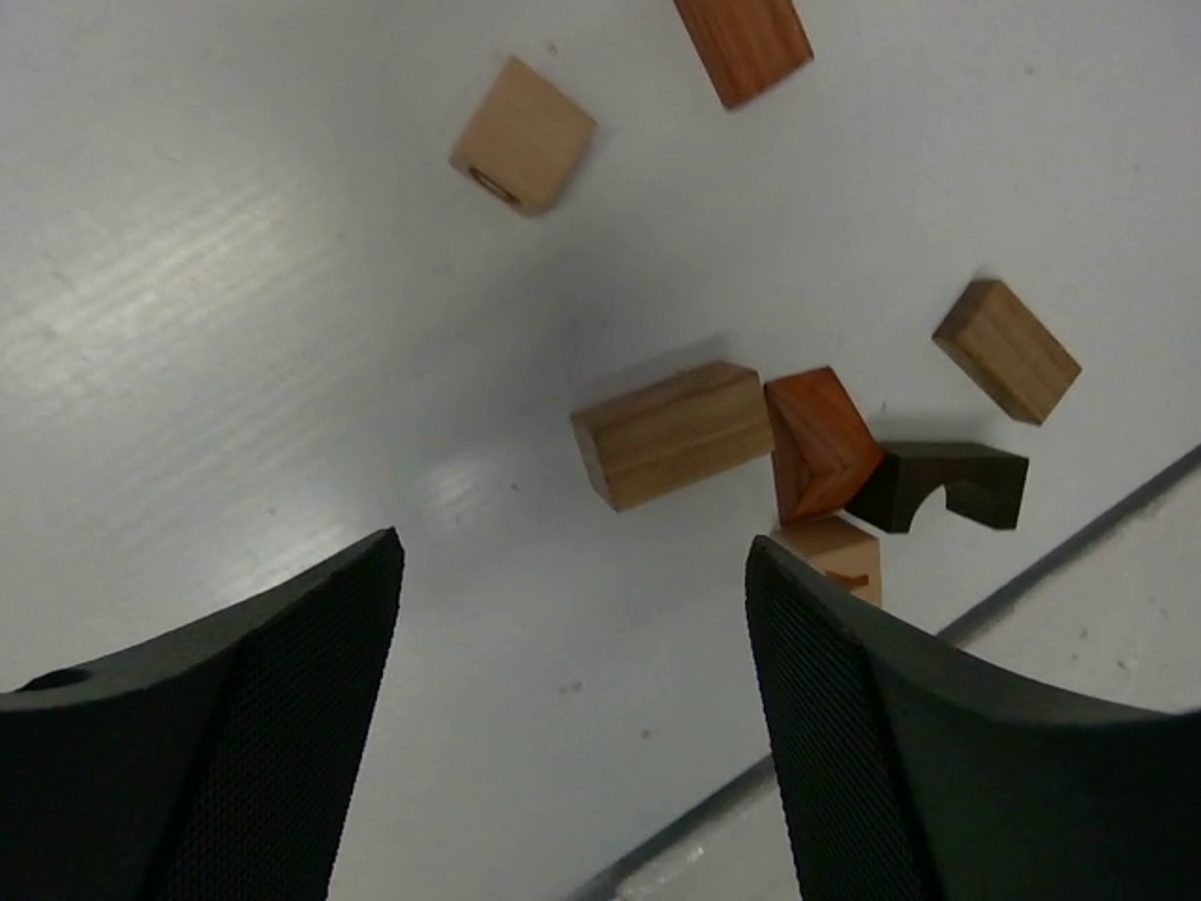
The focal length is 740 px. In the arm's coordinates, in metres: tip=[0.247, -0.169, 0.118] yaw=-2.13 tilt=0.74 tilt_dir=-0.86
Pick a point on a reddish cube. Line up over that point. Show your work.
Reddish cube: pixel (819, 442)
Going straight down, the gripper lands at: (501, 450)
Error right in the picture ≈ 0.111 m
Error up in the picture ≈ 0.002 m
Picture right, in the arm's axes = (cos(yaw), sin(yaw)) = (cos(-2.13), sin(-2.13)) = (-0.531, -0.848)
Picture up, in the arm's axes = (-sin(yaw), cos(yaw)) = (0.848, -0.531)
Move = error right × picture right + error up × picture up = 0.111 × (-0.531, -0.848) + 0.002 × (0.848, -0.531) = (-0.057, -0.095) m
New position = tip + move = (0.247, -0.169) + (-0.057, -0.095) = (0.190, -0.264) m
Distance to move = √((-0.057)² + (-0.095)²) = 0.111 m
Lined up already (within 0.02 m)? 0.111 ≥ 0.02, so no
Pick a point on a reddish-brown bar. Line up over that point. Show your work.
Reddish-brown bar: pixel (742, 42)
Going straight down, the gripper lands at: (501, 450)
Error right in the picture ≈ 0.075 m
Error up in the picture ≈ 0.132 m
Picture right, in the arm's axes = (cos(yaw), sin(yaw)) = (cos(-2.13), sin(-2.13)) = (-0.531, -0.848)
Picture up, in the arm's axes = (-sin(yaw), cos(yaw)) = (0.848, -0.531)
Move = error right × picture right + error up × picture up = 0.075 × (-0.531, -0.848) + 0.132 × (0.848, -0.531) = (0.072, -0.134) m
New position = tip + move = (0.247, -0.169) + (0.072, -0.134) = (0.319, -0.303) m
Distance to move = √(0.072² + (-0.134)²) = 0.152 m
Lined up already (within 0.02 m)? 0.152 ≥ 0.02, so no
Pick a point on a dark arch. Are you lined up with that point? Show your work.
Dark arch: pixel (937, 479)
Going straight down, the gripper lands at: (501, 450)
Error right in the picture ≈ 0.157 m
Error up in the picture ≈ -0.011 m
Picture right, in the arm's axes = (cos(yaw), sin(yaw)) = (cos(-2.13), sin(-2.13)) = (-0.531, -0.848)
Picture up, in the arm's axes = (-sin(yaw), cos(yaw)) = (0.848, -0.531)
Move = error right × picture right + error up × picture up = 0.157 × (-0.531, -0.848) + (-0.011) × (0.848, -0.531) = (-0.093, -0.127) m
New position = tip + move = (0.247, -0.169) + (-0.093, -0.127) = (0.154, -0.296) m
Distance to move = √((-0.093)² + (-0.127)²) = 0.157 m
Lined up (within 0.02 m)? 0.157 ≥ 0.02, so no
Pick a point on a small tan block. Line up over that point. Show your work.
Small tan block: pixel (832, 549)
Going straight down, the gripper lands at: (501, 450)
Error right in the picture ≈ 0.116 m
Error up in the picture ≈ -0.036 m
Picture right, in the arm's axes = (cos(yaw), sin(yaw)) = (cos(-2.13), sin(-2.13)) = (-0.531, -0.848)
Picture up, in the arm's axes = (-sin(yaw), cos(yaw)) = (0.848, -0.531)
Move = error right × picture right + error up × picture up = 0.116 × (-0.531, -0.848) + (-0.036) × (0.848, -0.531) = (-0.092, -0.079) m
New position = tip + move = (0.247, -0.169) + (-0.092, -0.079) = (0.155, -0.248) m
Distance to move = √((-0.092)² + (-0.079)²) = 0.121 m
Lined up already (within 0.02 m)? 0.121 ≥ 0.02, so no
